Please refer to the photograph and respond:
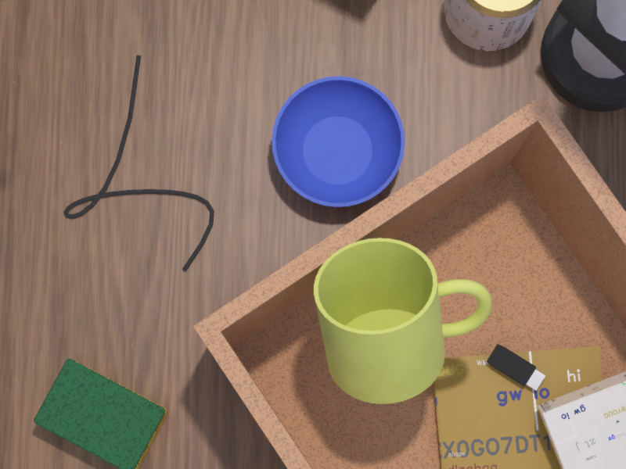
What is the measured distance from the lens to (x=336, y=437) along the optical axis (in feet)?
4.227

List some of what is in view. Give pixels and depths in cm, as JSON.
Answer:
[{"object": "mug", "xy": [383, 301], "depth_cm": 119.1}]

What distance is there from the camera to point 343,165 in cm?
131.8

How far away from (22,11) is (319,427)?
1.392ft

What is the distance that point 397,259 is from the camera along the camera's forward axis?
45.31 inches

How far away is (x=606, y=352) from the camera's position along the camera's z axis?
1.298 m

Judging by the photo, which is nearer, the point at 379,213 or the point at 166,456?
the point at 379,213

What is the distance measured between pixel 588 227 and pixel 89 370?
402mm

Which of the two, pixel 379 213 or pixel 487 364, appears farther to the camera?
pixel 487 364

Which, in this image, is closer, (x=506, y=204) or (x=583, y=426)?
(x=583, y=426)

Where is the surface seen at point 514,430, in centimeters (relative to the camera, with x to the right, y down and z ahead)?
(16.0, 15.5, 127.5)

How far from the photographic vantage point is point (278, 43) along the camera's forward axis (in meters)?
1.336

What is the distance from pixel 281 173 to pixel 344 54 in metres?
0.127

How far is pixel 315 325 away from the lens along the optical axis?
1.301 metres

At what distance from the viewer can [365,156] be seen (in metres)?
1.319

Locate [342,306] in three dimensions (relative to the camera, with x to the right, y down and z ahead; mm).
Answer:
(21, 52, 1176)

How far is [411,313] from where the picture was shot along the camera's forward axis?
46.95 inches

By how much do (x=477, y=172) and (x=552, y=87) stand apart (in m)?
0.147
